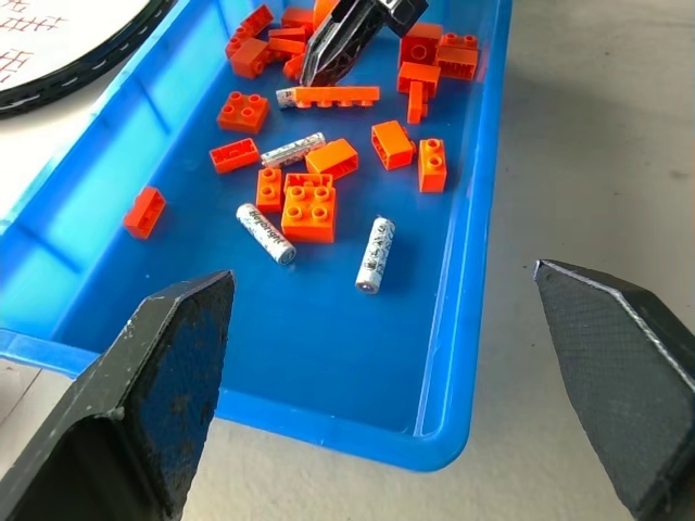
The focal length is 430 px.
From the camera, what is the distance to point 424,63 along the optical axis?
32.5cm

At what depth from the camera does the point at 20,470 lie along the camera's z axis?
5.1 cm

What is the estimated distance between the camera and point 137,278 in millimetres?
254

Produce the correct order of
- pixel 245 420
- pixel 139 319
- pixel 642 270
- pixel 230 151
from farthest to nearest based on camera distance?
pixel 230 151 → pixel 642 270 → pixel 245 420 → pixel 139 319

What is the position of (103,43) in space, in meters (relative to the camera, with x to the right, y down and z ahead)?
(-0.204, -0.184, 0.357)

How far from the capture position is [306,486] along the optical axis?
204mm

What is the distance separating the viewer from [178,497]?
2.74 inches

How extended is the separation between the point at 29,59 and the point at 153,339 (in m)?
0.441

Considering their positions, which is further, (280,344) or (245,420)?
(280,344)

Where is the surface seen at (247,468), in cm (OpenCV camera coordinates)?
(-4.9, 10.0, 20.9)

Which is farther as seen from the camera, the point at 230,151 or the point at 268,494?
the point at 230,151

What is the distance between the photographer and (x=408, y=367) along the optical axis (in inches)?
8.73

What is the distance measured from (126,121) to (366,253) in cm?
17.1

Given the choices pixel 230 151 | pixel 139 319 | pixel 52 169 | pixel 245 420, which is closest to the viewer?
pixel 139 319

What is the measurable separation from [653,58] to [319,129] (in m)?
0.282

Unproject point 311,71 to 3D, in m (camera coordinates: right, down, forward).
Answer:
(-0.026, -0.138, 0.307)

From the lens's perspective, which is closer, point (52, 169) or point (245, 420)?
point (245, 420)

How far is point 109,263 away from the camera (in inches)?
10.22

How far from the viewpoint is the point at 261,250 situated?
26.2 centimetres

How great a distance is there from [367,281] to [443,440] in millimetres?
100

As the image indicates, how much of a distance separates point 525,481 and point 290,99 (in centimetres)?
28.0

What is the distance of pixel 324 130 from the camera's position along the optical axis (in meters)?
0.309

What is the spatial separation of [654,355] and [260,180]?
247 mm
